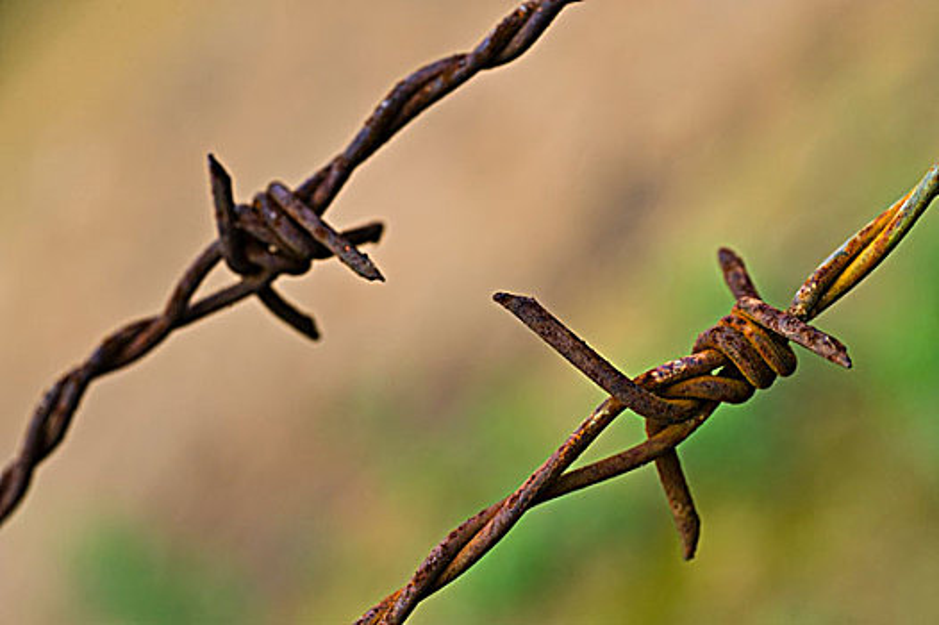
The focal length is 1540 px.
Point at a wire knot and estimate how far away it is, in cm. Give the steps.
Location: (750, 345)
Endpoints: (663, 397), (798, 316)
Span in pixels = √((798 − 663)² + (397 − 316)²) = 157 px
Actual span ≈ 1.9 cm
Distance = focal length × actual span ÷ span in pixels = 1540 × 1.9 ÷ 157 = 18.6 cm
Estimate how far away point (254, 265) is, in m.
0.245
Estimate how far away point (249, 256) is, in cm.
24.4
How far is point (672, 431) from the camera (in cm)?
19.1
